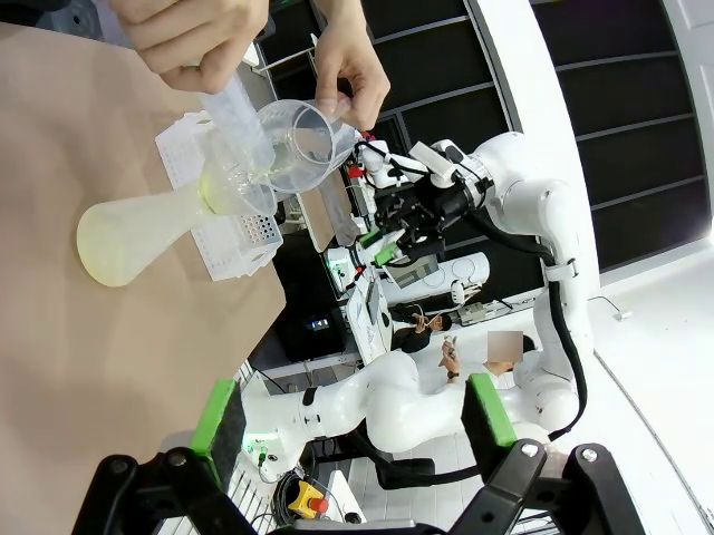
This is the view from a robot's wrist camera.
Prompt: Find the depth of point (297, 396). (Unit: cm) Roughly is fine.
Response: 83 cm

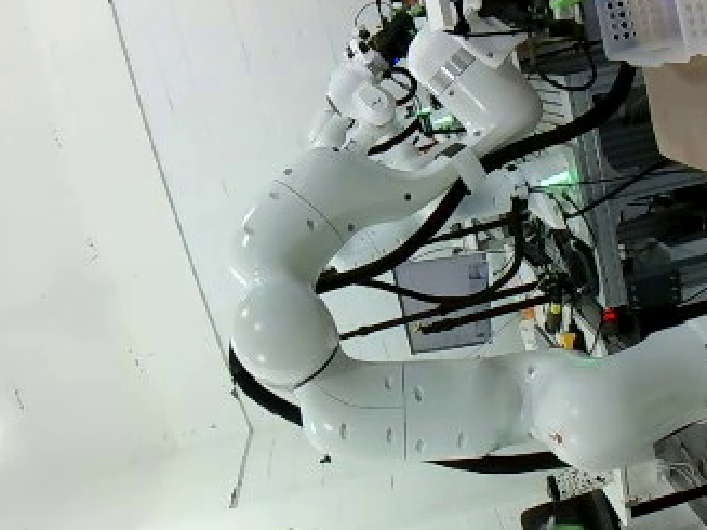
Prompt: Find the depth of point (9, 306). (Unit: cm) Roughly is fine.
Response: 498 cm

